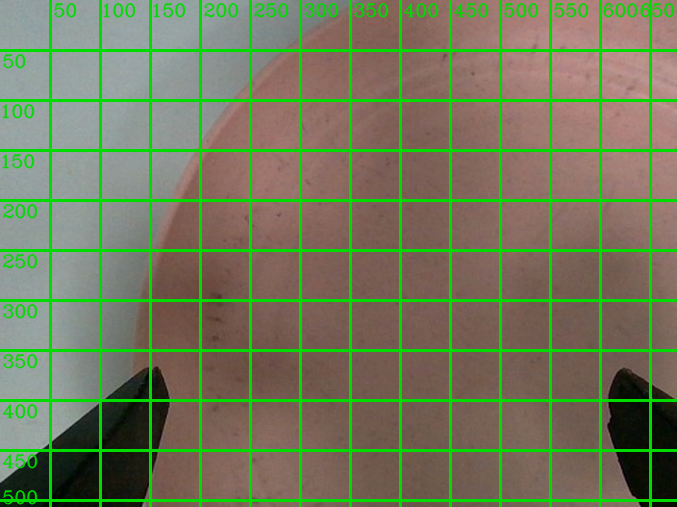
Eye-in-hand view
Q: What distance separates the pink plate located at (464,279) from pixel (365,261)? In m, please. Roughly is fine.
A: 0.03 meters
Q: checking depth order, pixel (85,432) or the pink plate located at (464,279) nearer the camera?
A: pixel (85,432)
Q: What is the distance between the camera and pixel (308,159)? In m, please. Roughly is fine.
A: 0.16 meters
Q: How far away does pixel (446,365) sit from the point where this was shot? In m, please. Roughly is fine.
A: 0.16 meters
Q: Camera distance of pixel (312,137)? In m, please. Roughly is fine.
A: 0.16 meters
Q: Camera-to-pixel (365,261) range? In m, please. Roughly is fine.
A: 0.16 meters
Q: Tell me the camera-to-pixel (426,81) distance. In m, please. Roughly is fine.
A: 0.17 meters
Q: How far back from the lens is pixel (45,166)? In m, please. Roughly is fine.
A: 0.18 meters
